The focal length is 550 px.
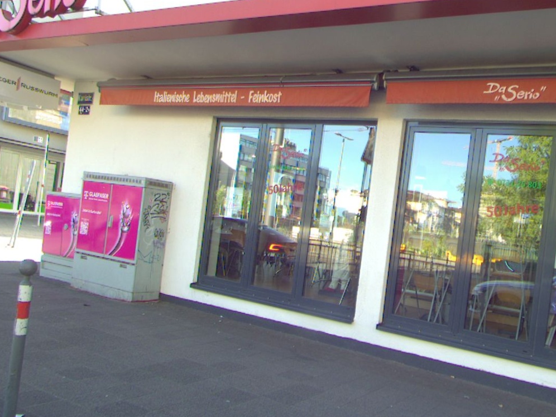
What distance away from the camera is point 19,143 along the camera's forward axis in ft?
84.0

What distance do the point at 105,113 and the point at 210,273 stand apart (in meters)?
3.30

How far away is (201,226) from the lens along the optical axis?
26.8 feet

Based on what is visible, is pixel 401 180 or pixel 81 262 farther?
pixel 81 262

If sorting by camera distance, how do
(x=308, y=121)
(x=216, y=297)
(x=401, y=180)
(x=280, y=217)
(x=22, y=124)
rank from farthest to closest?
(x=22, y=124), (x=280, y=217), (x=216, y=297), (x=308, y=121), (x=401, y=180)

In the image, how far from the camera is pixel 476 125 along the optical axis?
589 cm

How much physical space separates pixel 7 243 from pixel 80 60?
9640 mm

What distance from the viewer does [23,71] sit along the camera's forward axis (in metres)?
9.64

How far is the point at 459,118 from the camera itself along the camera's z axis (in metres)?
5.93

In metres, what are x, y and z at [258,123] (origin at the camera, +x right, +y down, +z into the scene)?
(-0.25, -1.12, 7.76)

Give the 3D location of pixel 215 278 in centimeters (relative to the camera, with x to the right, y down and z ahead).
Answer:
(-85, 95, 791)

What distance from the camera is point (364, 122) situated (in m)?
6.73

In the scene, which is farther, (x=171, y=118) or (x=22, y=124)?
(x=22, y=124)

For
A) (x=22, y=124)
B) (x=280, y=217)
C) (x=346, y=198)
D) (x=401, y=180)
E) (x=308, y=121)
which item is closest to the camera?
(x=401, y=180)

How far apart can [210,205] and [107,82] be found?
265cm

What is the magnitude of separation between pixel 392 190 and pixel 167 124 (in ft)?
13.0

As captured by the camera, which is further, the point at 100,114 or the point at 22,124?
the point at 22,124

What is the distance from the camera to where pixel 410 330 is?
608cm

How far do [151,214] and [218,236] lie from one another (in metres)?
0.99

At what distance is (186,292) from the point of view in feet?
26.9

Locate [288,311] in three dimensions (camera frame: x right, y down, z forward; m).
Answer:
(0.14, 1.27, 7.07)

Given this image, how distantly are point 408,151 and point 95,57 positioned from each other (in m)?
4.70

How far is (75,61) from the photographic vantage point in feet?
28.8
